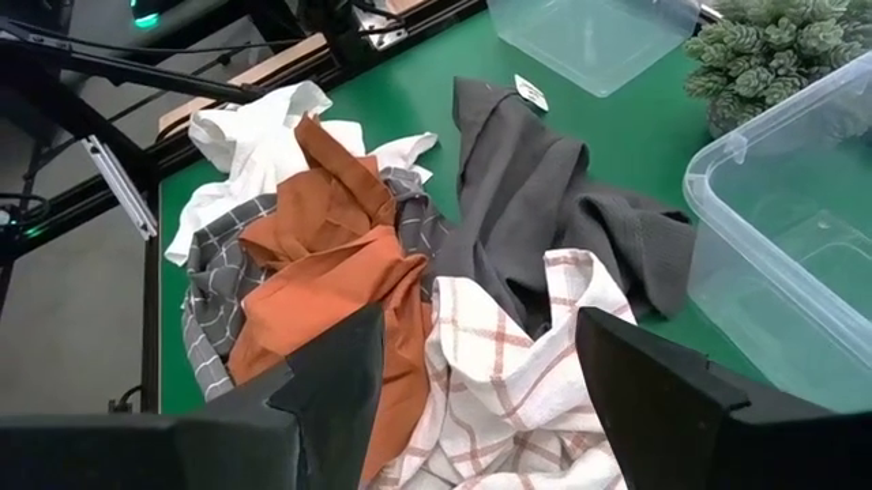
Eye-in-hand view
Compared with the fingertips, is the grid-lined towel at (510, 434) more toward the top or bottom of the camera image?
Bottom.
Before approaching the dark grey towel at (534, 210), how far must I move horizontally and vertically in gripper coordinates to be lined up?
Right by 0.072m; down by 0.052m.
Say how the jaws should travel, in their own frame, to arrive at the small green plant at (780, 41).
Right by 0.241m; up by 0.084m; forward by 0.262m.
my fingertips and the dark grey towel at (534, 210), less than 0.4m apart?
Yep.
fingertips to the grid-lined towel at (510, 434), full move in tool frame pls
Right by 0.037m; down by 0.174m; forward by 0.145m.
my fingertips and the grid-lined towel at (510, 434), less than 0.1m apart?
Nope.
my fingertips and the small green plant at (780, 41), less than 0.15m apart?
Nope.
